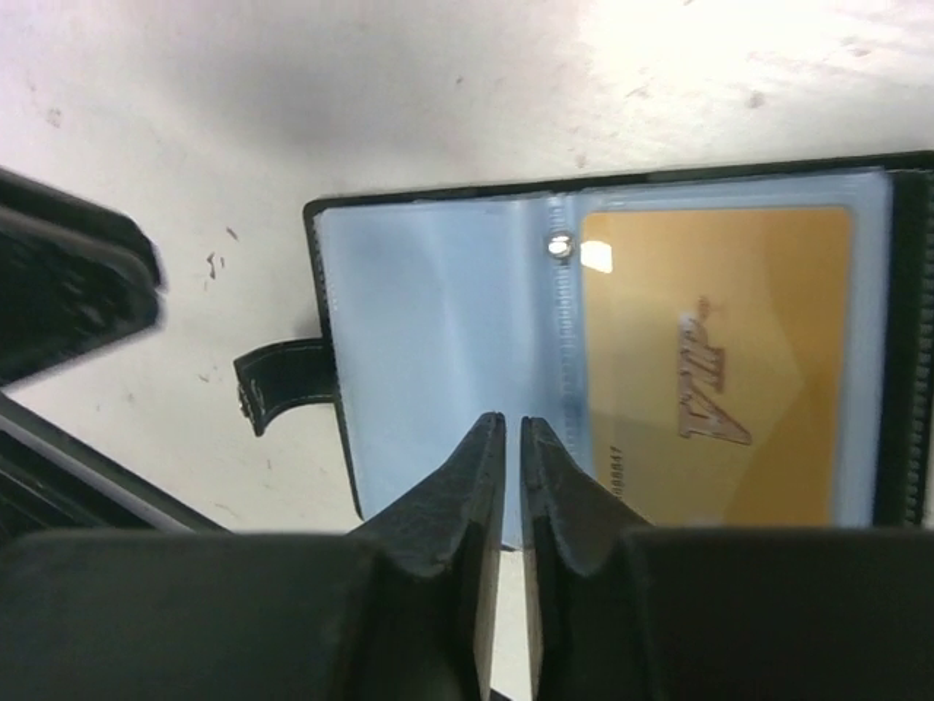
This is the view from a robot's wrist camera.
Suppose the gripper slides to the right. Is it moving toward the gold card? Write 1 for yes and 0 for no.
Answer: 1
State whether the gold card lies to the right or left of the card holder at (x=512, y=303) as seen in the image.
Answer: right
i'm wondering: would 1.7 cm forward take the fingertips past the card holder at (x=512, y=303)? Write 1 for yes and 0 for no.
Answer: 0
